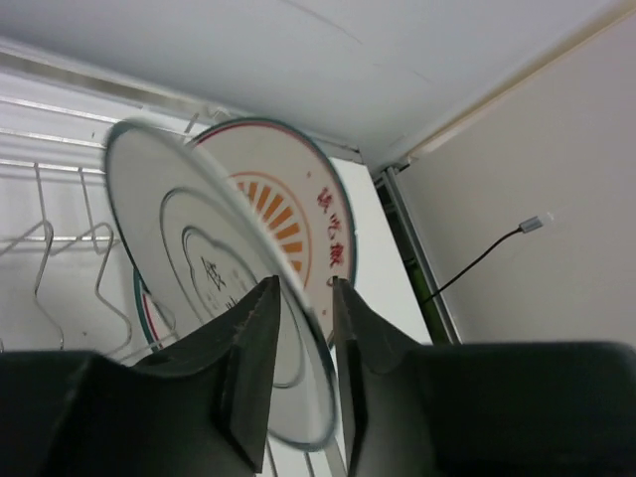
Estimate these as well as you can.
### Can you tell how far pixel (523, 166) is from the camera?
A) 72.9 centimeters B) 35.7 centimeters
A) 72.9 centimeters

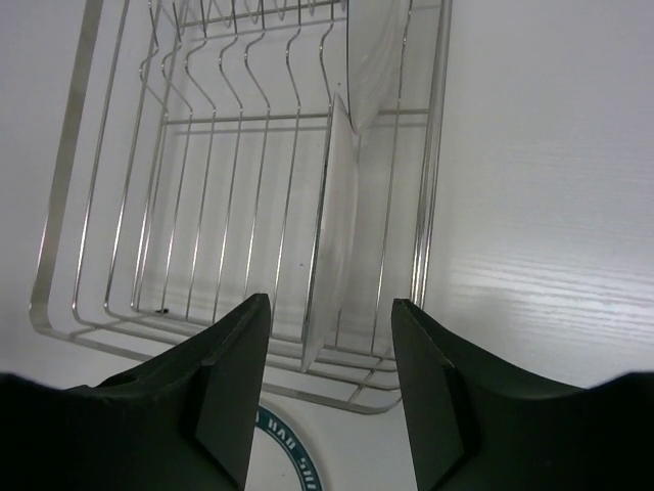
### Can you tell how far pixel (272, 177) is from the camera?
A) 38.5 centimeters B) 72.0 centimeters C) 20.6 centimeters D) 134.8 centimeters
A) 38.5 centimeters

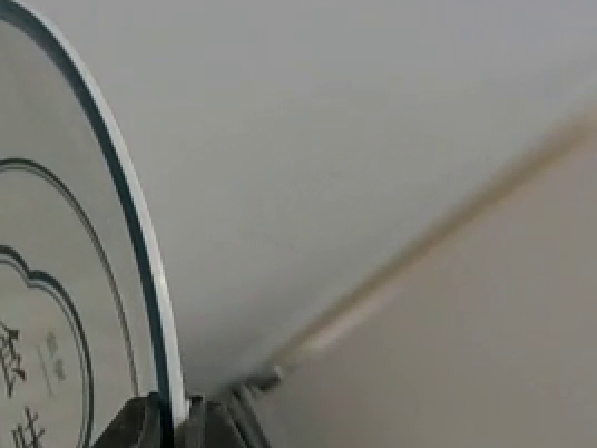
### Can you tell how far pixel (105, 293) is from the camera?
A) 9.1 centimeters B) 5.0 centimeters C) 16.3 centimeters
C) 16.3 centimeters

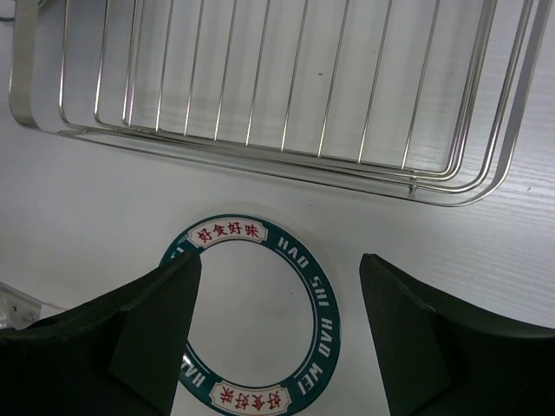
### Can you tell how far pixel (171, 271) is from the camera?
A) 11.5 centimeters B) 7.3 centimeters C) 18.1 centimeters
A) 11.5 centimeters

